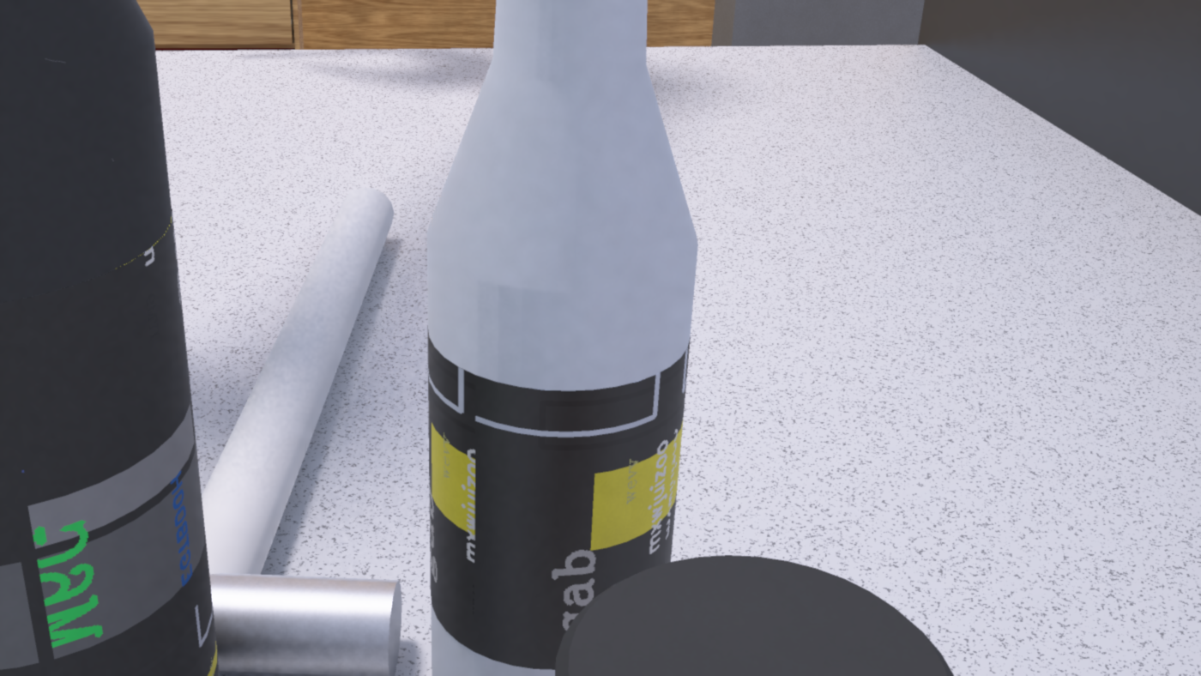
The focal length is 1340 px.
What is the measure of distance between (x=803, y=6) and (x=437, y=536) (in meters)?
1.616

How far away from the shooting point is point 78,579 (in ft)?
0.845

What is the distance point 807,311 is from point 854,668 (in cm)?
39.7

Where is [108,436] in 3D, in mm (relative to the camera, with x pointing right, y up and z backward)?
(-92, -18, -252)

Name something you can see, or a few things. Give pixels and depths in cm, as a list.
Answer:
- hammer (267, 472): 41.5 cm

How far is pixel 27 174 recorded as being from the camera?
22.2 cm

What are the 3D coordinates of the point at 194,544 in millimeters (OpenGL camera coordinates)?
(-87, -44, -287)

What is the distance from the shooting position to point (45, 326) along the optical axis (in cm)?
23.4

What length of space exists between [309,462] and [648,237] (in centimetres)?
22.6

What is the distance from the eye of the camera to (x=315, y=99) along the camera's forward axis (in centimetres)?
83.3

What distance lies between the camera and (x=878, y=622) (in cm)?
21.4

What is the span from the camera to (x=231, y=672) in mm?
360

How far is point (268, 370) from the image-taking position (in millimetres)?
472

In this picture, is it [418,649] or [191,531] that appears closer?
[191,531]

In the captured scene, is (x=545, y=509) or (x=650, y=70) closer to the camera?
(x=545, y=509)

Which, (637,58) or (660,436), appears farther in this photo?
(660,436)

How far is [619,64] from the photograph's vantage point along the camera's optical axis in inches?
10.57

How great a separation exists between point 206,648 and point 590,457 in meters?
0.097
